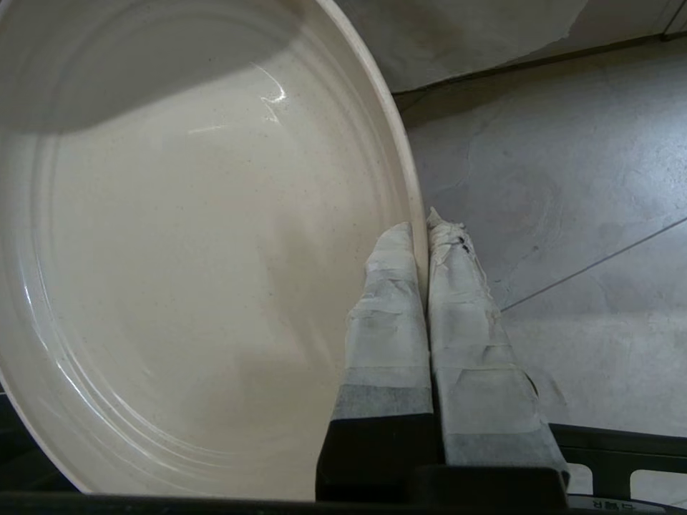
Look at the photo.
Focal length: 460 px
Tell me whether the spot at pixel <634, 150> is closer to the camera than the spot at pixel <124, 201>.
No
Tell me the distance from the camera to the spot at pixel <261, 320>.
The depth is 181 mm.
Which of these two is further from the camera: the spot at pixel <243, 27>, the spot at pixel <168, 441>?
The farther one is the spot at pixel <168, 441>.
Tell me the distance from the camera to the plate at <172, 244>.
About 190 mm from the camera.
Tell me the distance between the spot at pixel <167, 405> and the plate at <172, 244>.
Just about 65 mm.
